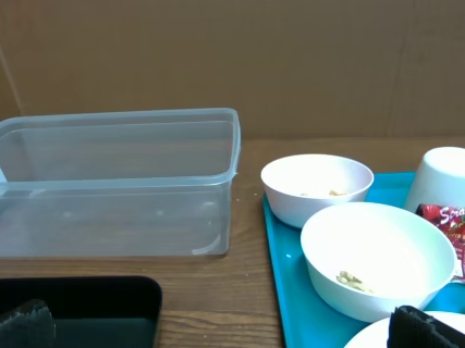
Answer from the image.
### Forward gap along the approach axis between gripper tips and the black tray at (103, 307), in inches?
about 6.0 inches

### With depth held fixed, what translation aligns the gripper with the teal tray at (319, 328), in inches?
3.1 inches right, then 5.8 inches down

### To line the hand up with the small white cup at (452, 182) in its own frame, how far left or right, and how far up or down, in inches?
8.3 inches right, then 2.3 inches down

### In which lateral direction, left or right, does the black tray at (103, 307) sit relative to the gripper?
left

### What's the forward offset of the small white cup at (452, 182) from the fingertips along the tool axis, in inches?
about 8.7 inches

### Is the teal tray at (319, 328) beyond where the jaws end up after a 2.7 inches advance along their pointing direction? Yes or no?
yes

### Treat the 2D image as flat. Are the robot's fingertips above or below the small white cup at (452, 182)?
below

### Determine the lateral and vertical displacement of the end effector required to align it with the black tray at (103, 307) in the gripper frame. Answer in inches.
3.9 inches left, then 5.6 inches down

